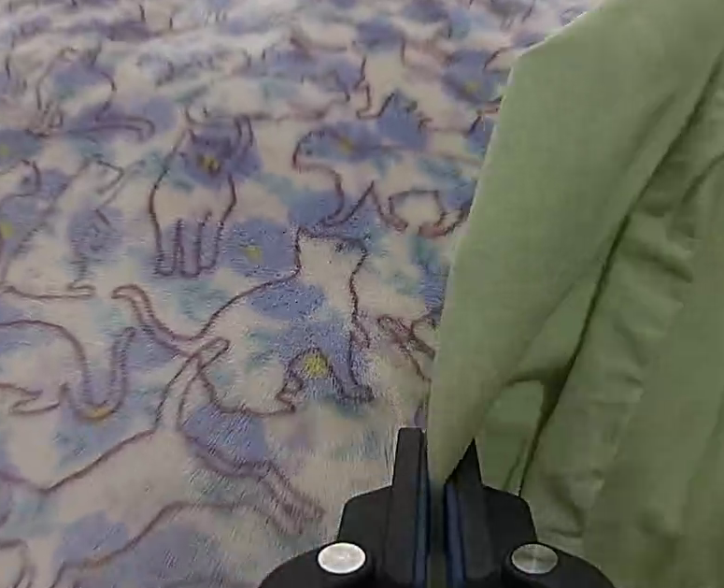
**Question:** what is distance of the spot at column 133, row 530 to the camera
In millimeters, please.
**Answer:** 228 mm.

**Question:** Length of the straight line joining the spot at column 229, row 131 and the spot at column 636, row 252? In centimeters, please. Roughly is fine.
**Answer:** 30 cm.

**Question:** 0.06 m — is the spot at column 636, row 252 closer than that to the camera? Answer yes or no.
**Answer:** No.

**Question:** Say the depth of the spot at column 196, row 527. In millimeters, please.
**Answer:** 231 mm.

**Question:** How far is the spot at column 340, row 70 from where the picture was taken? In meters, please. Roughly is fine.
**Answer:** 0.40 m.

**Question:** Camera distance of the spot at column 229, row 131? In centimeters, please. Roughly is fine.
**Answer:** 36 cm.

